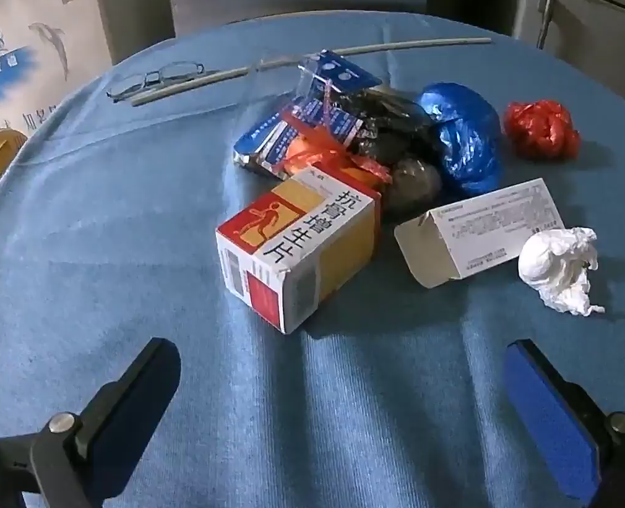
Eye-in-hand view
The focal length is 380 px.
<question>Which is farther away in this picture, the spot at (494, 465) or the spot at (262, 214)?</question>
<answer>The spot at (262, 214) is deeper.</answer>
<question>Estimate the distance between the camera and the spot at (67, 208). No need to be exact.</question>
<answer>Close to 27 centimeters.</answer>
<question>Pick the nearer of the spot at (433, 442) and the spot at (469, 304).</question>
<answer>The spot at (433, 442).</answer>
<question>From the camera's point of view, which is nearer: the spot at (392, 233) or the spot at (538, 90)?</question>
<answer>The spot at (392, 233) is closer.</answer>
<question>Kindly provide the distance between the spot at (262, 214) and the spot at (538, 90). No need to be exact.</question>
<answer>Approximately 41 centimeters.</answer>
